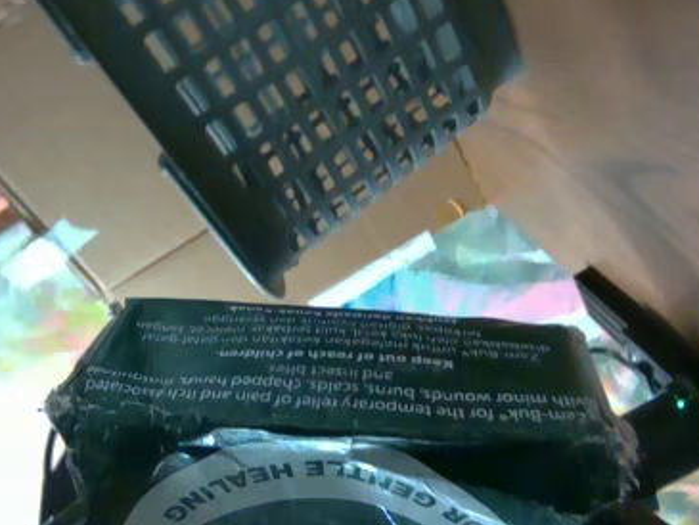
Query: quick check: the basket located at <290, 75> or the point at <650, 37> closer to cam? Reply in plain English.
Result: The point at <650, 37> is nearer.
Query: How much more depth does the point at <142, 87> have than the small dark green Zam-Buk pack located at <349, 412> in millimeters? A rough figure will do. Reply in plain English.
Result: 346mm.
Query: How far is the small dark green Zam-Buk pack located at <349, 412> away from the point at <142, 87> in millimeters? A rough figure will do. Reply in plain English.
Result: About 396mm apart.
Query: Tell me the distance from the viewpoint to the point at <336, 79>. (in millimeters) A rough figure will do. Reply in plain English.
Result: 467mm or so.
Query: Estimate depth: the point at <464, 60>. (in millimeters) A rough figure will do. Reply in plain English.
Result: Roughly 494mm.
Query: nearer the camera? the point at <466, 294> or the point at <31, 213>
Reply in plain English.
Result: It's the point at <31, 213>.
Query: How far is the point at <48, 50> from where the picture was taken in millimeters? A rough figure will do. Reply in plain English.
Result: Estimated at 805mm.
